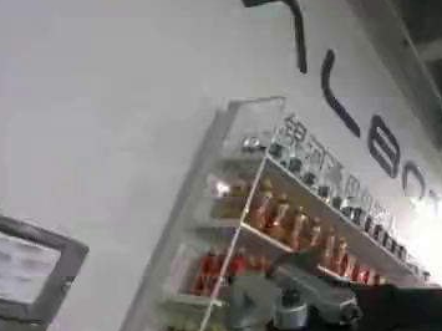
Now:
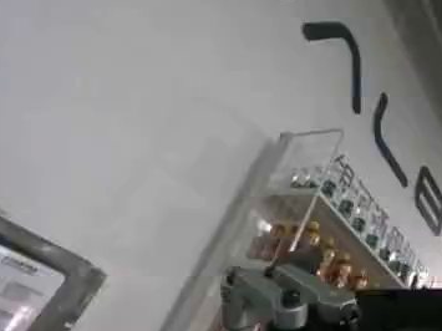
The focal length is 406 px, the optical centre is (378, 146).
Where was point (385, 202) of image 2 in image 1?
[339, 152]
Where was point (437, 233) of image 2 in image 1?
[394, 175]
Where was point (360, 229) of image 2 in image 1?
[311, 183]
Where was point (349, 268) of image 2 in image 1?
[303, 217]
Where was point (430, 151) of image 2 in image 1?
[381, 99]
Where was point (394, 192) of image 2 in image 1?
[347, 142]
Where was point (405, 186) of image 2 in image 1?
[358, 135]
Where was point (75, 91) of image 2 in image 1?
out of view
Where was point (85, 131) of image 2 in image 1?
out of view
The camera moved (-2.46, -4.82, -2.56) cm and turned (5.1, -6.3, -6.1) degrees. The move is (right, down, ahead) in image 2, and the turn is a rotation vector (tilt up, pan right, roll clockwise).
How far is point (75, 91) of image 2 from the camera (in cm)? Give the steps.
Same point in image 1: out of view, so can't triangulate
Depth by eye ≈ 62.8 cm
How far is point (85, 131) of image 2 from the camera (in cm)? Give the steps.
Same point in image 1: out of view, so can't triangulate
Depth by eye ≈ 63.5 cm
